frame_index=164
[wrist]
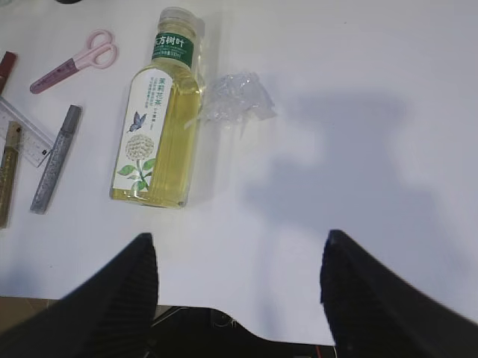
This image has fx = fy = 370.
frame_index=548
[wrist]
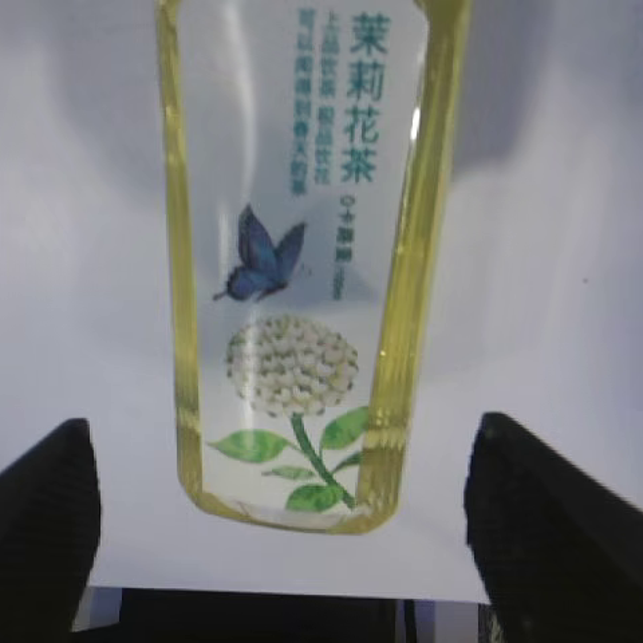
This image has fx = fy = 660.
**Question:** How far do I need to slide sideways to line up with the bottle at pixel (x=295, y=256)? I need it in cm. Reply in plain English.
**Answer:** Seen from the wrist camera, the bottle at pixel (x=295, y=256) is offset from the fingertips by 0.4 centimeters to the right.

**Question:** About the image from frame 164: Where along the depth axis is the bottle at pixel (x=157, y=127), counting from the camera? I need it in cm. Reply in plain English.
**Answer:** The distance from the camera to the bottle at pixel (x=157, y=127) is 33.5 centimeters.

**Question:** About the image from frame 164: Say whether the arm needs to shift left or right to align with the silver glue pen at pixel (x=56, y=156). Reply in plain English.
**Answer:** For alignment with the silver glue pen at pixel (x=56, y=156), the direction of travel is left.

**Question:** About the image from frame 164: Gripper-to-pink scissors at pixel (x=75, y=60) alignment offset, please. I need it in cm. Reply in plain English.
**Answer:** The end effector points straight at the pink scissors at pixel (x=75, y=60) after shifting 19.1 centimeters to the left and 0.3 centimeters up.

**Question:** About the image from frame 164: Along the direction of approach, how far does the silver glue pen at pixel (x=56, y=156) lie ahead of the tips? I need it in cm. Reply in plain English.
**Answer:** Measured along the approach axis, the fingertips are short of the silver glue pen at pixel (x=56, y=156) by 29.5 centimeters.

